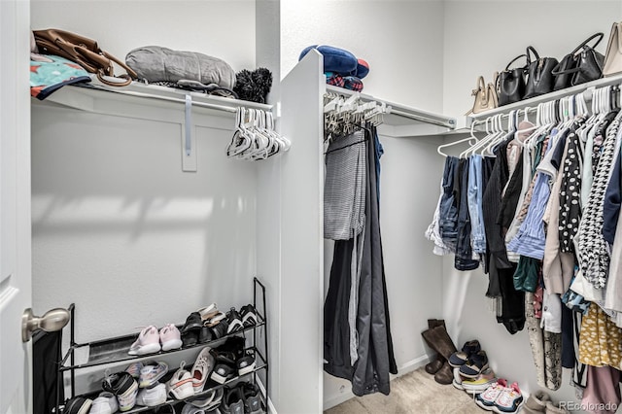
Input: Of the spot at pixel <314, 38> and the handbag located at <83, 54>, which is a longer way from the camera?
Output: spot at pixel <314, 38>
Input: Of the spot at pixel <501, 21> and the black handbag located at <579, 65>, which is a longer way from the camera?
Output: spot at pixel <501, 21>
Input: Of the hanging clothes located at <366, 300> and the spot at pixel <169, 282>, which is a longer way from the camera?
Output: spot at pixel <169, 282>
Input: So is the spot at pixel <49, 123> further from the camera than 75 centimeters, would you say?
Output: Yep
